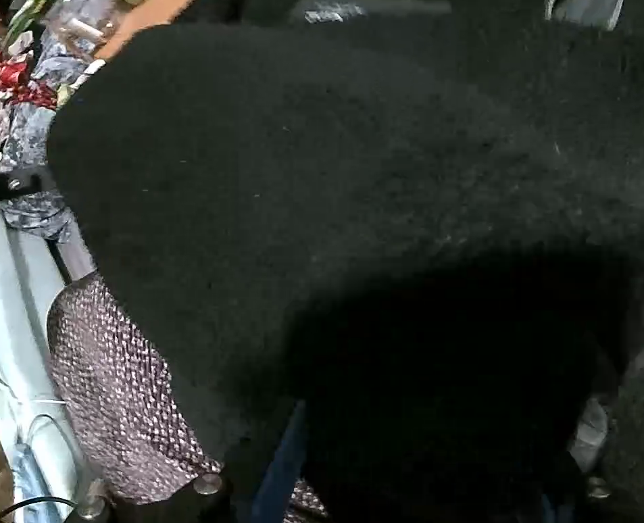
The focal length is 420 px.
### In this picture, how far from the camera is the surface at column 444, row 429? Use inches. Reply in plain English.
The distance from the camera to the surface at column 444, row 429 comes out to 4.9 inches.

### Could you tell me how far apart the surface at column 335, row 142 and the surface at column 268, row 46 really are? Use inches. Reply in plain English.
The distance of the surface at column 335, row 142 from the surface at column 268, row 46 is about 3.2 inches.

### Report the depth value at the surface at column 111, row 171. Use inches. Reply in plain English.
Seen from the camera, the surface at column 111, row 171 lies at a depth of 7.9 inches.

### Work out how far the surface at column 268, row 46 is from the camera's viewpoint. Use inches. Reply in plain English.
From where the picture was taken, the surface at column 268, row 46 is about 7.8 inches away.

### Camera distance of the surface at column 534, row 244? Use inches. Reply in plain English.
The surface at column 534, row 244 has a depth from the camera of 4.8 inches.

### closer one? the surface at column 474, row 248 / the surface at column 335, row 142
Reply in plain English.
Depth-wise, of the surface at column 474, row 248 and the surface at column 335, row 142, the nearer is the surface at column 474, row 248.

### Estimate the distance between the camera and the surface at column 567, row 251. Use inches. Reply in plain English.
The range from the camera to the surface at column 567, row 251 is 4.6 inches.

